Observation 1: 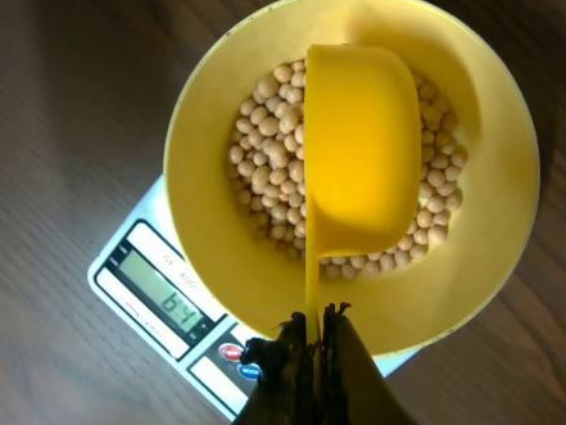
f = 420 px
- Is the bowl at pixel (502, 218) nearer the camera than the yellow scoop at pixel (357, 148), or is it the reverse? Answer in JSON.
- {"answer": "yellow scoop"}
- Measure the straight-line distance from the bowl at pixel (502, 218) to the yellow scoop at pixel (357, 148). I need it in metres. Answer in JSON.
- {"answer_m": 0.067}
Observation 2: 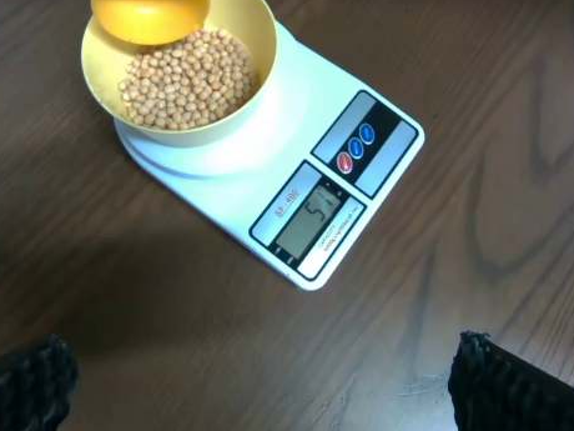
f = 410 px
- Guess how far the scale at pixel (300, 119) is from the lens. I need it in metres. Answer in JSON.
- {"answer_m": 0.293}
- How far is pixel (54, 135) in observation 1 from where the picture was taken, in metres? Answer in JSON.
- {"answer_m": 0.239}
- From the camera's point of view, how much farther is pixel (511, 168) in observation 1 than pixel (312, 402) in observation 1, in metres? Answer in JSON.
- {"answer_m": 0.060}
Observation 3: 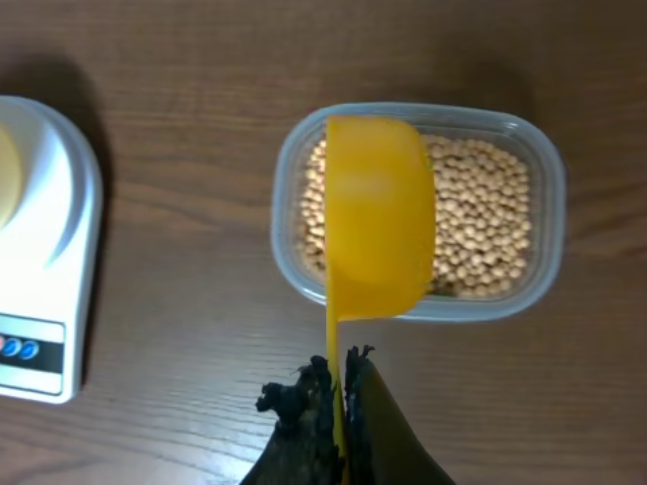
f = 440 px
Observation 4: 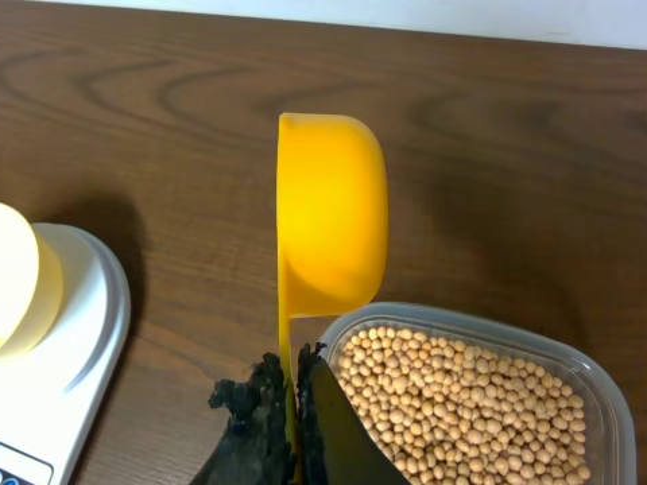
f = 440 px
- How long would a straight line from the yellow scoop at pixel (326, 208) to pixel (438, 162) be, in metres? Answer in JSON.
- {"answer_m": 0.288}
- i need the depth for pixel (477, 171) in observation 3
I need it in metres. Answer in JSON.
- {"answer_m": 0.261}
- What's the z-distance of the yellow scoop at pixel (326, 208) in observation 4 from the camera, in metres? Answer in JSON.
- {"answer_m": 0.102}
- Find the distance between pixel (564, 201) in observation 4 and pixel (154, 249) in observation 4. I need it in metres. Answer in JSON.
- {"answer_m": 0.325}
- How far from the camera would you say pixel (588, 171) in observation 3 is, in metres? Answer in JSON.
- {"answer_m": 0.304}
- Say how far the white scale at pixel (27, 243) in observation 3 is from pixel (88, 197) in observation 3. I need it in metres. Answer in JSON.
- {"answer_m": 0.051}
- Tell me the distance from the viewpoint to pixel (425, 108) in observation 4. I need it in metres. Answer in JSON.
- {"answer_m": 0.387}
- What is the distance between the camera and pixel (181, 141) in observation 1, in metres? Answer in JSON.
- {"answer_m": 0.143}
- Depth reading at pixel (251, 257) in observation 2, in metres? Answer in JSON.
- {"answer_m": 0.285}
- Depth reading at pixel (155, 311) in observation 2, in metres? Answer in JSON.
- {"answer_m": 0.270}
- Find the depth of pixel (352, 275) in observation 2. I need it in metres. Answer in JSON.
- {"answer_m": 0.286}
